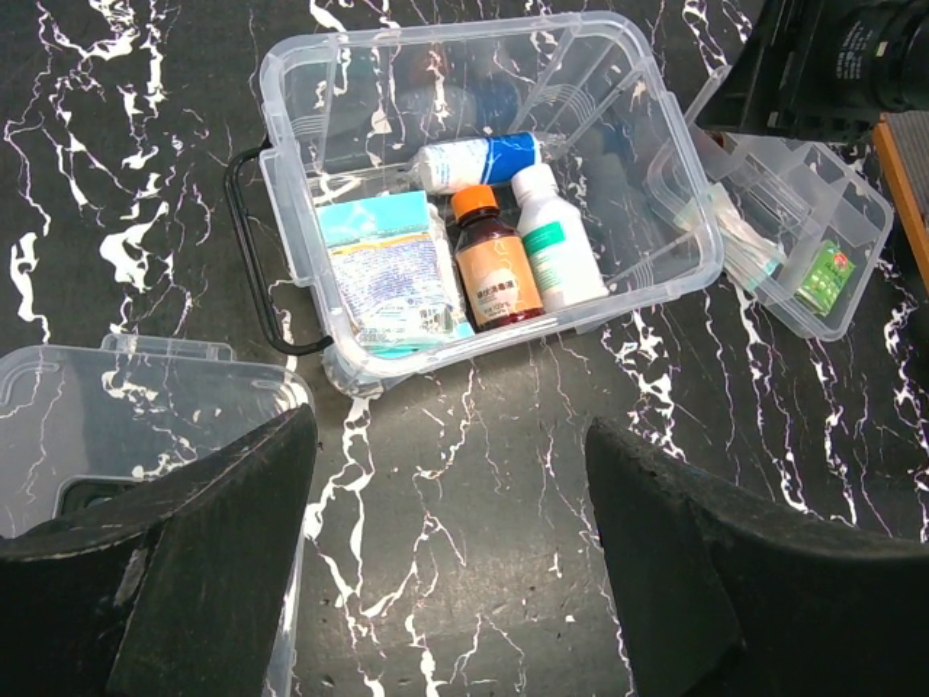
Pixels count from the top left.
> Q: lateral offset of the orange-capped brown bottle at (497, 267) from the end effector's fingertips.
2.7 cm right
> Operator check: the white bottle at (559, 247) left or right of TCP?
Right
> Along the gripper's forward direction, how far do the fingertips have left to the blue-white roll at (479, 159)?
26.0 cm
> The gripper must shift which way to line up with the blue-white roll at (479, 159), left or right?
Right
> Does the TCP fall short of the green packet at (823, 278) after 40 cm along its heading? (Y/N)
N
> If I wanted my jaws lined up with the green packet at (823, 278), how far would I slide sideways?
29.6 cm right
